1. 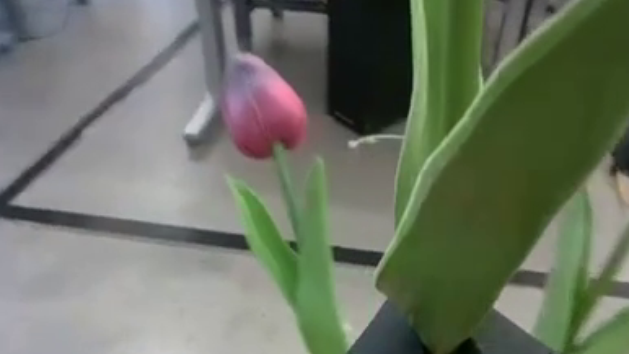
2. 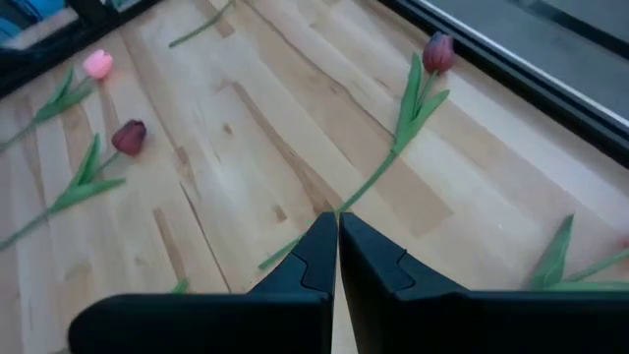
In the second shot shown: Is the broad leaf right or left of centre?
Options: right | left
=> left
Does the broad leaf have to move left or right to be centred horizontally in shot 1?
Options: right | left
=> left
